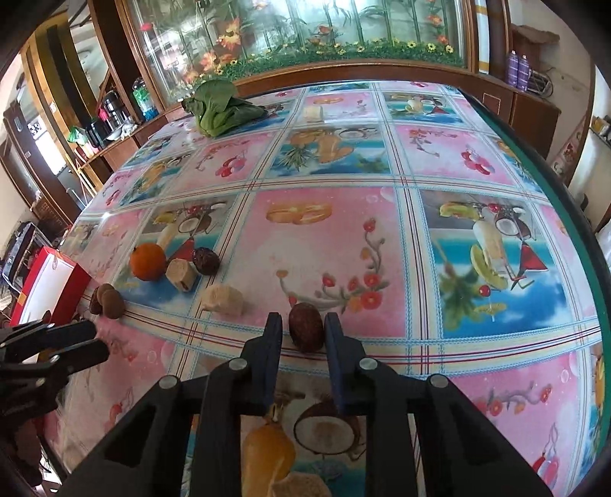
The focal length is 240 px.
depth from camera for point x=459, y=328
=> 10.8cm.
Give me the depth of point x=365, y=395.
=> 6.7cm.
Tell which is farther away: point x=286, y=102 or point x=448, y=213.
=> Point x=286, y=102.
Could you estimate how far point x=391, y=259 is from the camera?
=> 14.6cm.
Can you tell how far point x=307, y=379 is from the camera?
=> 11.2cm.
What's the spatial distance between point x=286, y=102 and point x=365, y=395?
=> 46.5cm.
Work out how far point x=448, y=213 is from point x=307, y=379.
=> 15.6cm.
